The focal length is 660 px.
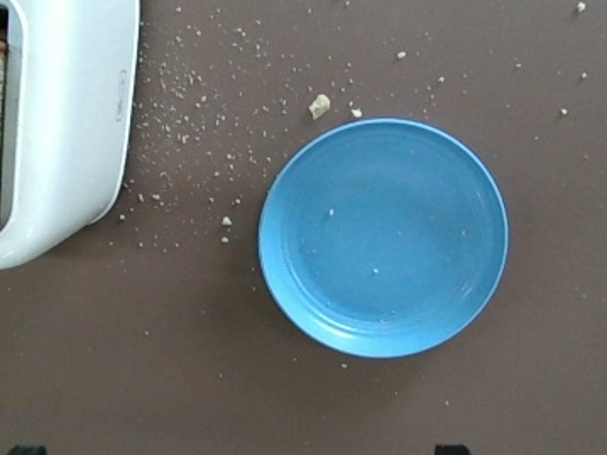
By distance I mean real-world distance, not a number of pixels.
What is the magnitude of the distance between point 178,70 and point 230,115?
55 mm

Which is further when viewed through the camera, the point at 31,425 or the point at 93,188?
the point at 31,425

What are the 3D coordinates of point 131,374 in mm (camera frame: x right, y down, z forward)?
(-155, 131, 584)

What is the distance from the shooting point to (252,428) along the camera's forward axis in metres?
0.60

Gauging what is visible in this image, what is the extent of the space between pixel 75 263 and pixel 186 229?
0.337 feet

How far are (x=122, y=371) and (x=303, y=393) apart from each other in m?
0.16

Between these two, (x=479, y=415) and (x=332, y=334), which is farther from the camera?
(x=479, y=415)

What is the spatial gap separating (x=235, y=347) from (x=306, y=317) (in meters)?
0.07

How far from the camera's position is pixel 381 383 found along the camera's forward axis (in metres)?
0.58

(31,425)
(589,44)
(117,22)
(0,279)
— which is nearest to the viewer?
(117,22)

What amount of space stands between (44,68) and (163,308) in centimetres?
26.1

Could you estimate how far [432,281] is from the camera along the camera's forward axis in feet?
1.81

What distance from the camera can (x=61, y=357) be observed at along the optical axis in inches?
22.88

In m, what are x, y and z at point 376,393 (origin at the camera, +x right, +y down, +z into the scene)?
(0.064, 0.146, 0.585)

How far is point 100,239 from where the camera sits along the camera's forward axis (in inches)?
21.73

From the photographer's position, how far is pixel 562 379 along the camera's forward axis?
22.79 inches

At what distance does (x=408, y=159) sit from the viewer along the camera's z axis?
0.52m

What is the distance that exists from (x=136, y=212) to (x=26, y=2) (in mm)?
224

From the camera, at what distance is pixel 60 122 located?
15.00 inches

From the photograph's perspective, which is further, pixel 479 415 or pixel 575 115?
pixel 479 415

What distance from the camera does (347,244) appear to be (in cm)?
54.6

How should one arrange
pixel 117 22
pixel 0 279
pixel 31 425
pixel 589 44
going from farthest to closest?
pixel 31 425 > pixel 0 279 > pixel 589 44 > pixel 117 22

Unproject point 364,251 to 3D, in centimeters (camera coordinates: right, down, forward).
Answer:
(5.0, 1.9, 54.7)
